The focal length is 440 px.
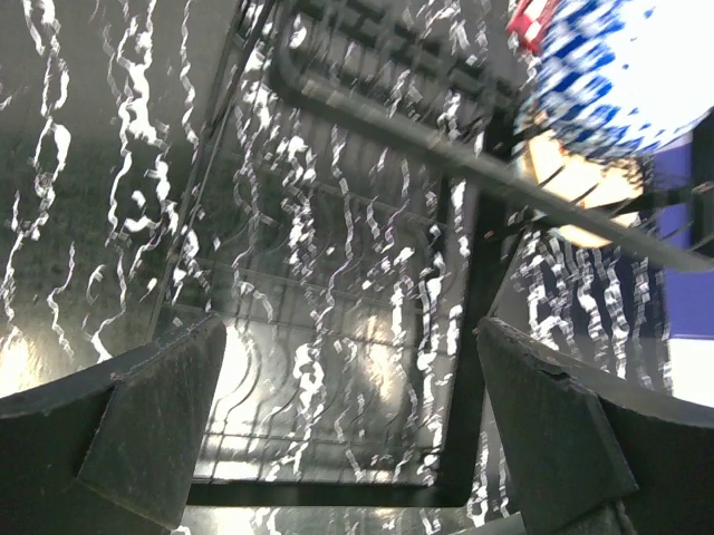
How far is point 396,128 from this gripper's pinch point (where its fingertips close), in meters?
0.071

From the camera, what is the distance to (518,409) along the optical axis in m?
0.115

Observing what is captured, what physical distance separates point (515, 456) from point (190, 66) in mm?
383

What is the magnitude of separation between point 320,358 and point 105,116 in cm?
26.3

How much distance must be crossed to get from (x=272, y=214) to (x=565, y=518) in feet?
1.101

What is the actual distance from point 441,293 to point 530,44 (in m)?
0.356

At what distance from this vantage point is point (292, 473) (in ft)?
1.223

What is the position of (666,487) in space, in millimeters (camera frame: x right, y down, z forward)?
(44, 31, 61)

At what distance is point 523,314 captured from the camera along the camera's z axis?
20.06 inches

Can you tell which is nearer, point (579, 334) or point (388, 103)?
point (388, 103)

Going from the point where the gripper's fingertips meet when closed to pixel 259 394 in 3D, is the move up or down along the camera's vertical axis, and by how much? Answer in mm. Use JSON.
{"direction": "down", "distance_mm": 84}

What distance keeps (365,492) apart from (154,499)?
1.030ft

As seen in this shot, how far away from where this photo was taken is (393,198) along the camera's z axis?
444 millimetres

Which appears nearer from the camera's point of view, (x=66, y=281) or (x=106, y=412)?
(x=106, y=412)

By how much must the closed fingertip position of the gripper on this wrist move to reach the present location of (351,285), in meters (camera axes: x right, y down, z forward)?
(-0.004, -0.006, 0.265)

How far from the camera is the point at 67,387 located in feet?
0.272

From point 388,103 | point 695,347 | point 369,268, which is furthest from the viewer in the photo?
point 695,347

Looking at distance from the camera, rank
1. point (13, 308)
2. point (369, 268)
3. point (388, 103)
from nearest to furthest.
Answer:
point (13, 308)
point (369, 268)
point (388, 103)

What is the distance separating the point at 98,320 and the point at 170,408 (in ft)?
0.851

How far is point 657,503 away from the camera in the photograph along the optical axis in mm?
64

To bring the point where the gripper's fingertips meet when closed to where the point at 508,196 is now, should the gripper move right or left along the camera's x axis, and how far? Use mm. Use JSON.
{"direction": "right", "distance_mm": 67}

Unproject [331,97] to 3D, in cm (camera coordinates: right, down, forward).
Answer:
(-0.9, -5.6, 14.0)

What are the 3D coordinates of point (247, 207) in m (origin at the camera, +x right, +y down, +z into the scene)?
(-0.097, -0.055, 0.376)

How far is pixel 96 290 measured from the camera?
1.051 feet

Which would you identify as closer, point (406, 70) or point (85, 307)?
point (85, 307)

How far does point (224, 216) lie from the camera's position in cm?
36.7

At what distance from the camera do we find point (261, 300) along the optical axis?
1.230 feet
